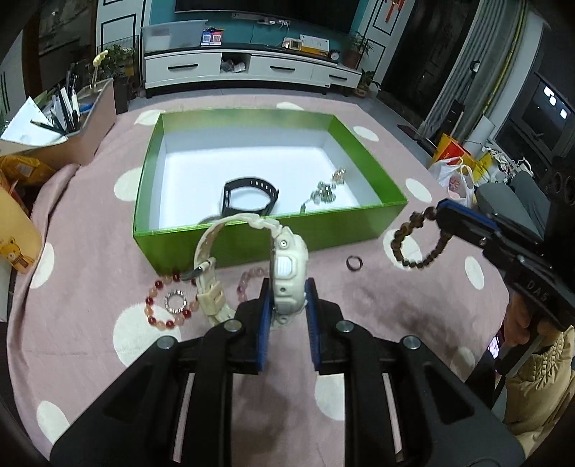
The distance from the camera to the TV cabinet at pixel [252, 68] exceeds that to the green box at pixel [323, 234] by 1219 mm.
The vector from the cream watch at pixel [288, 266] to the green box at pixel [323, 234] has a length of 129 mm.
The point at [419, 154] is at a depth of 1620 mm.
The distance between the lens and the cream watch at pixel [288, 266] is 94 mm.
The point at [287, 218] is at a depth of 174 mm.
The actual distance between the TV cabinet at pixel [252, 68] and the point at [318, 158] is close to 1628 mm.
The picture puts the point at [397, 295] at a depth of 235 mm.
